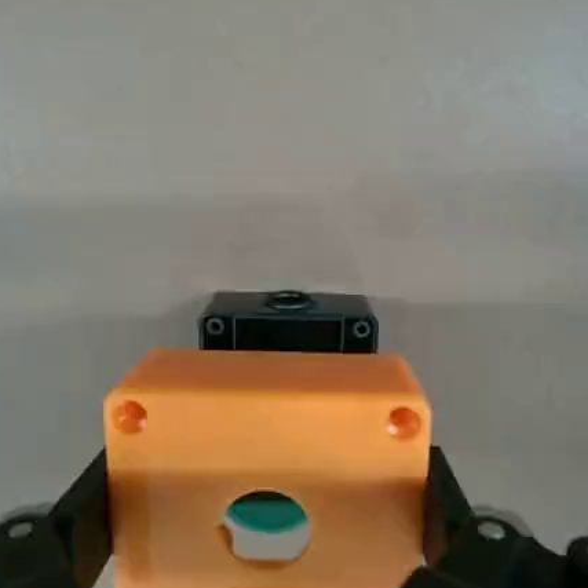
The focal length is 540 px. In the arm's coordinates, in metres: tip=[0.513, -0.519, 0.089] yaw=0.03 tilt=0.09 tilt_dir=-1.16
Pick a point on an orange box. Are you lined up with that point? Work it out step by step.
Orange box: pixel (327, 430)
Where the gripper would land: (275, 459)
Gap right in the image: about 0.013 m
Gap up in the image: about 0.024 m
Image right, in the arm's axes = (cos(yaw), sin(yaw)) = (cos(0.03), sin(0.03)) = (1.000, 0.030)
Image up, in the arm's axes = (-sin(yaw), cos(yaw)) = (-0.030, 1.000)
Move = gap right * image right + gap up * image up = 0.013 * (1.000, 0.030) + 0.024 * (-0.030, 1.000) = (0.012, 0.024) m
Goal = tip + move = (0.513, -0.519) + (0.012, 0.024) = (0.525, -0.495) m
Distance to move = sqrt(0.012^2 + 0.024^2) = 0.027 m
Lined up (within 0.02 m)? 0.027 >= 0.02, so no
